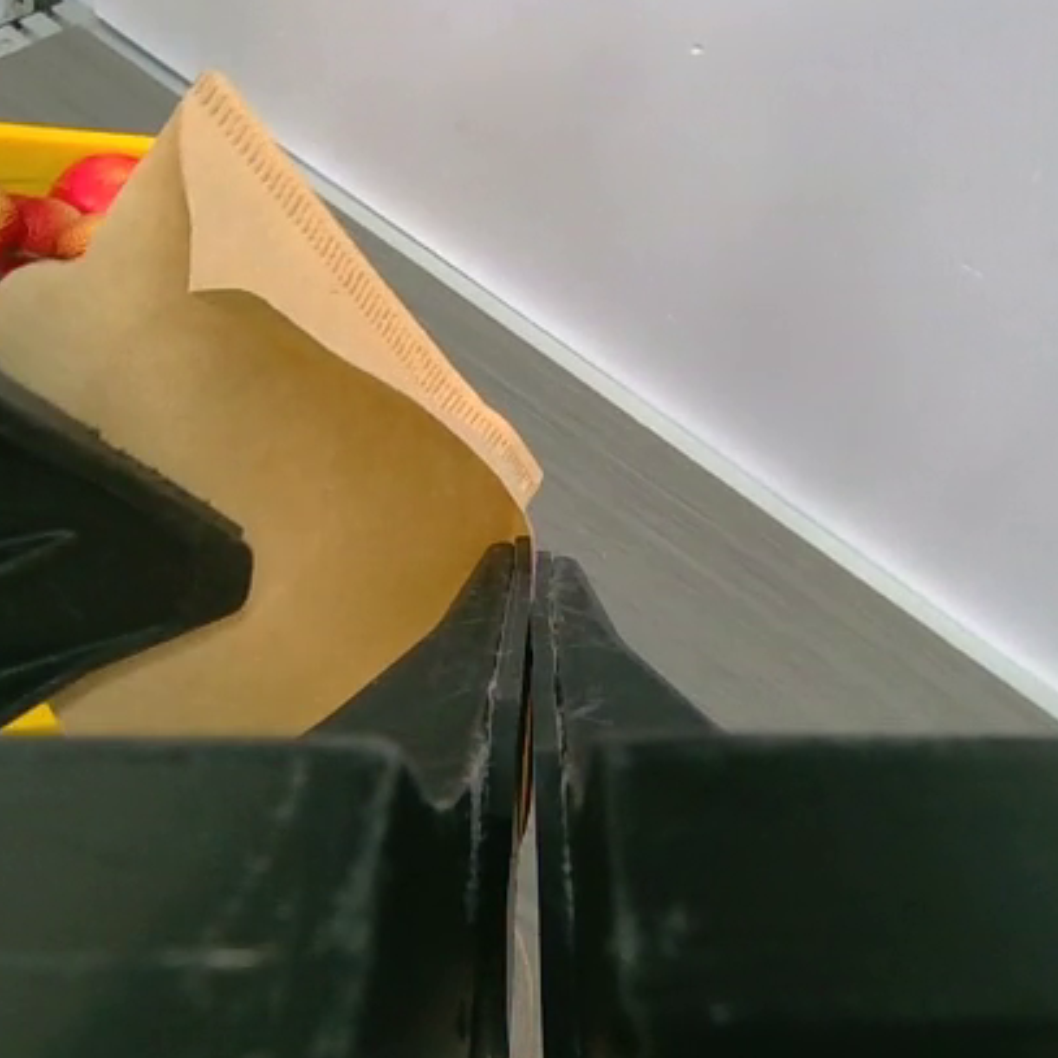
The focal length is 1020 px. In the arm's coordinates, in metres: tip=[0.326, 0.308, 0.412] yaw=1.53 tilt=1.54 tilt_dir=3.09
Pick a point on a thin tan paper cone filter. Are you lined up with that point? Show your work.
Thin tan paper cone filter: pixel (222, 331)
Where the gripper would land, going straight down: (268, 1024)
Error right in the picture ≈ -0.050 m
Error up in the picture ≈ 0.028 m
Picture right, in the arm's axes = (cos(yaw), sin(yaw)) = (cos(1.53), sin(1.53)) = (0.041, 0.999)
Picture up, in the arm's axes = (-sin(yaw), cos(yaw)) = (-0.999, 0.041)
Move = error right · picture right + error up · picture up = -0.050 · (0.041, 0.999) + 0.028 · (-0.999, 0.041) = (-0.030, -0.049) m
Goal = tip + move = (0.326, 0.308) + (-0.030, -0.049) = (0.296, 0.259) m
Distance to move = √((-0.030)² + (-0.049)²) = 0.057 m
Lined up (within 0.02 m)? 0.057 ≥ 0.02, so no
